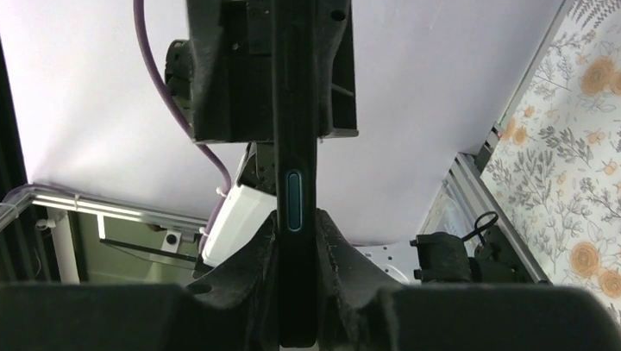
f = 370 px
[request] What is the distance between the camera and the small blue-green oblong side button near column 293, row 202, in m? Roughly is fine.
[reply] 0.11 metres.
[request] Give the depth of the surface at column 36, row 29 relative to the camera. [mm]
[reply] I'd say 655 millimetres.
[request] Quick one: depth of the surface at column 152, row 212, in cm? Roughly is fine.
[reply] 85 centimetres from the camera.
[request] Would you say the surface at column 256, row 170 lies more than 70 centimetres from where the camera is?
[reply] No.
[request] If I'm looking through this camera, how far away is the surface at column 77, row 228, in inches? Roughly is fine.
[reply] It's about 116 inches away.
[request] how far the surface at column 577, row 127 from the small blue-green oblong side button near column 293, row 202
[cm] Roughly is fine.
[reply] Close to 50 centimetres.
